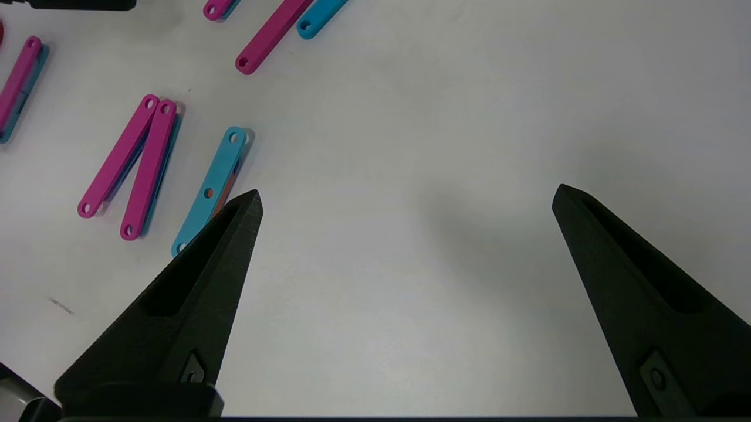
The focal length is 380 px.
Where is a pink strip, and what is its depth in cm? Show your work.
Position in the image: (118, 159)
Endpoints: (83, 217), (156, 96)
Size in pixels = √((156 − 83)² + (217 − 96)²) = 141 px
True size ≈ 13.0 cm
Distance = focal length × true size ÷ size in pixels = 380 × 13.0 ÷ 141 = 35.0 cm
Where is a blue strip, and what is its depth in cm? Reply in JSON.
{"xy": [306, 24], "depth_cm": 32.3}
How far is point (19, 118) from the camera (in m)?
0.408
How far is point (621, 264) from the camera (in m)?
0.088
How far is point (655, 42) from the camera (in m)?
0.252
